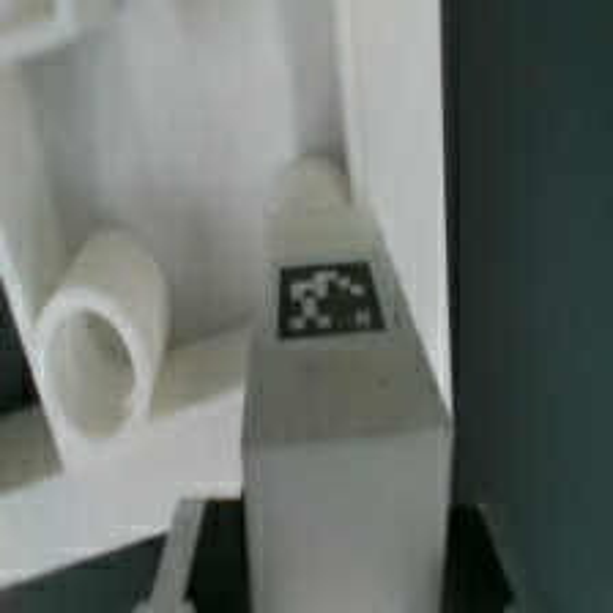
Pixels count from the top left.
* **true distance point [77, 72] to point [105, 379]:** 5.5 cm
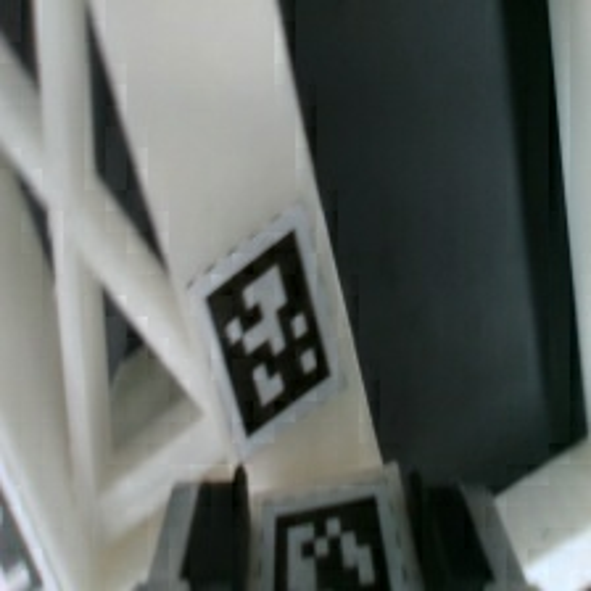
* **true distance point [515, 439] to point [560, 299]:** 4.5 cm
